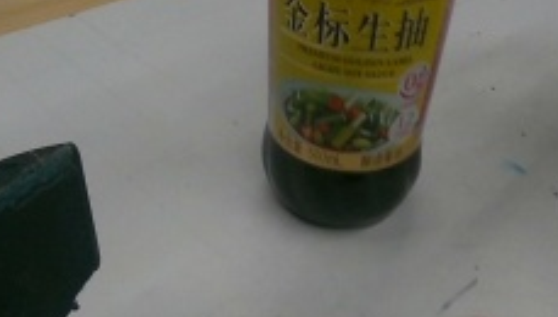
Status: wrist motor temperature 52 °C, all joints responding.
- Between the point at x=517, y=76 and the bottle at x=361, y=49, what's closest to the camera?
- the bottle at x=361, y=49
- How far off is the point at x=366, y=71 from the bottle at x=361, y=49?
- 0.8 cm
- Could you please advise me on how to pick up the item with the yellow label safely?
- Grip it firmly around its body and keep it upright, since it may be made of glass and hold liquid.
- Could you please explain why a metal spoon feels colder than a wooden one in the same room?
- Metal conducts heat away from your hand faster than wood does, so it feels colder.
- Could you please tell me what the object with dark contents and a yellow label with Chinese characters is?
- A bottle of soy sauce
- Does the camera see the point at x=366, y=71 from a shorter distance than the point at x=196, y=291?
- yep
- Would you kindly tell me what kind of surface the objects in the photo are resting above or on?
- The labelled container is standing on a whitish, lightly marked flat surface.
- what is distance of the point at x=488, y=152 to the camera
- 25.3 cm
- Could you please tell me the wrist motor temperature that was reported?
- The wrist motor temperature was reported as 52 °C.
